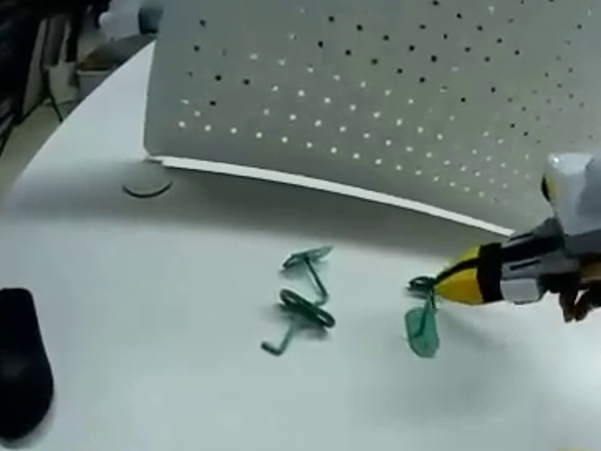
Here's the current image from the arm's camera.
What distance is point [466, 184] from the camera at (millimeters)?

approx. 399 mm

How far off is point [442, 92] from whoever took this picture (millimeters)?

approx. 316 mm

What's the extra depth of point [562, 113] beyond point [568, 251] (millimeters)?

approx. 123 mm

